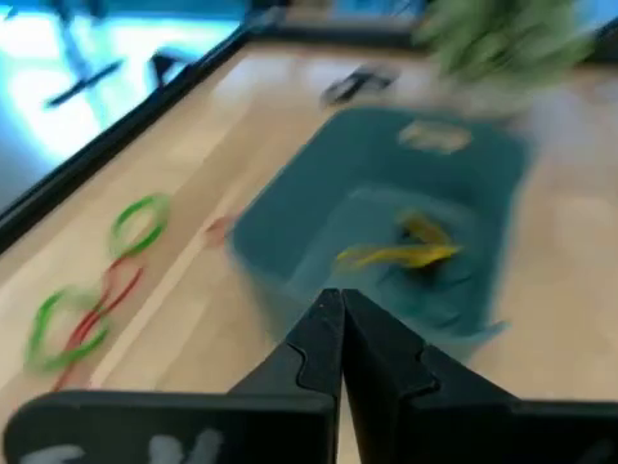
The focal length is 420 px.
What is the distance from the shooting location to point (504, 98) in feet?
1.427

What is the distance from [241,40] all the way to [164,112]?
243mm

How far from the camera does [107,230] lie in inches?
13.82

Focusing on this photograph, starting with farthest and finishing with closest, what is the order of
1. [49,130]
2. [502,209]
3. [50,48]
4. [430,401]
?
[50,48] > [49,130] > [502,209] > [430,401]

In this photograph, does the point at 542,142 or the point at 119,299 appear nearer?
the point at 119,299

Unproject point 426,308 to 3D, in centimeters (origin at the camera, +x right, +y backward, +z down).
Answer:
(7.8, -28.1, 5.1)

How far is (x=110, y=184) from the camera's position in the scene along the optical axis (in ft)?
1.314

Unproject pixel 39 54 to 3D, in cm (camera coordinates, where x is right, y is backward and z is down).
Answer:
(-214.4, -319.8, -140.5)

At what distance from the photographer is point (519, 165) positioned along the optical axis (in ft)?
0.976

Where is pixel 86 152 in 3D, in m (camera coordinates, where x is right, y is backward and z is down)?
(-0.229, -0.418, -0.081)

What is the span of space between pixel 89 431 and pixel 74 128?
2692 millimetres

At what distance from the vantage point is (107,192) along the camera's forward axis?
0.391m

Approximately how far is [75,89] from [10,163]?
919 mm

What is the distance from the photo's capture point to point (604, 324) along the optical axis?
27.6 cm

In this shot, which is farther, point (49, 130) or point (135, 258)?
point (49, 130)

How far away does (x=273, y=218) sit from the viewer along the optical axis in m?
0.264

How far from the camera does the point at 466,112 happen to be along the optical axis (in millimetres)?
490

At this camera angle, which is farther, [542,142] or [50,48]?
[50,48]

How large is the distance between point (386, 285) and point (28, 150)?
2.439 m

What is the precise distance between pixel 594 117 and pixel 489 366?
36.6cm

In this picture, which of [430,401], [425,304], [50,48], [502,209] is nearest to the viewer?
[430,401]

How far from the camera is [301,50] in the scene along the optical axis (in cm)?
66.1

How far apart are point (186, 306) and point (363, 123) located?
198 millimetres
